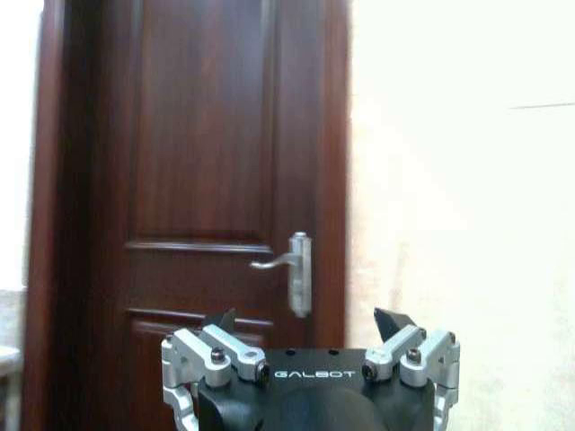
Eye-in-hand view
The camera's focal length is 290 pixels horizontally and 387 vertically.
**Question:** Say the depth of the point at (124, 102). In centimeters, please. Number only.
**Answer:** 87.7

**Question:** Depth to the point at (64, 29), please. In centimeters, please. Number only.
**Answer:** 81.1

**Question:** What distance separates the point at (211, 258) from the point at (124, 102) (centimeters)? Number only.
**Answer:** 45.9

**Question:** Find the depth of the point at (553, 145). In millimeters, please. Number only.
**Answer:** 505

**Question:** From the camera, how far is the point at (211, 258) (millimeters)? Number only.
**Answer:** 777

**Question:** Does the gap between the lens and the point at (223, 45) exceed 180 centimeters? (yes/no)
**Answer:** No.

